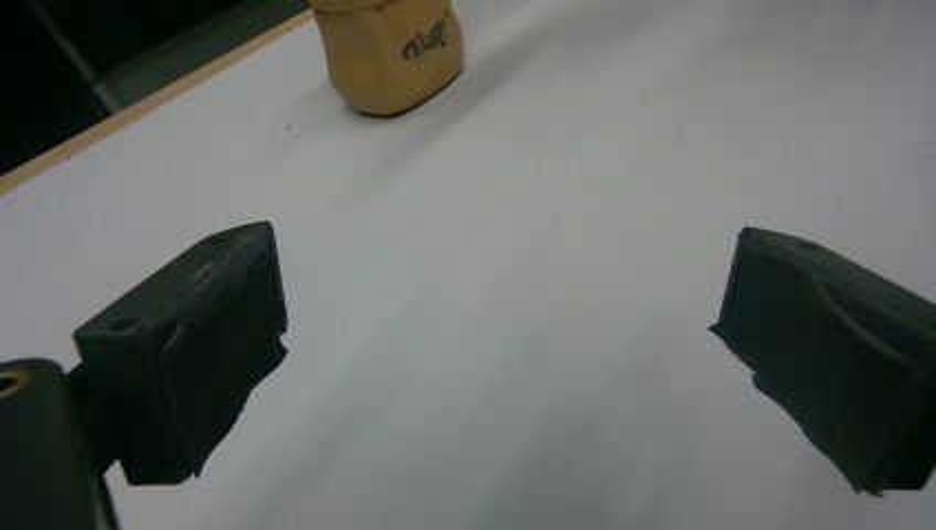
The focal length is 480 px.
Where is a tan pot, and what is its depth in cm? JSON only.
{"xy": [391, 38], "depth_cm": 25.0}
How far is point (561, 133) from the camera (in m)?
0.237
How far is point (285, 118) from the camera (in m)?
0.311
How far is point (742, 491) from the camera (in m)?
0.116
